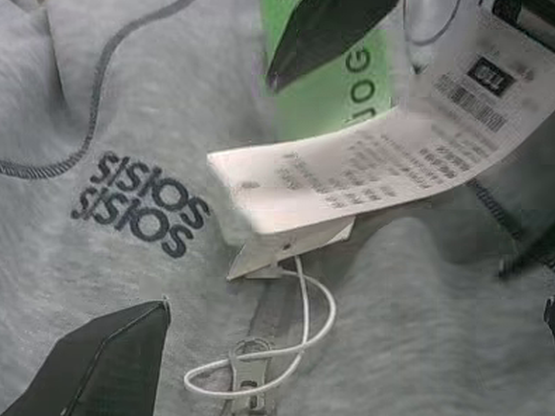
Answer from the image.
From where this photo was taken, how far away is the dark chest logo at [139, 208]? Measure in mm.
149mm
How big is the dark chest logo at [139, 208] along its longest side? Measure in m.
0.033m
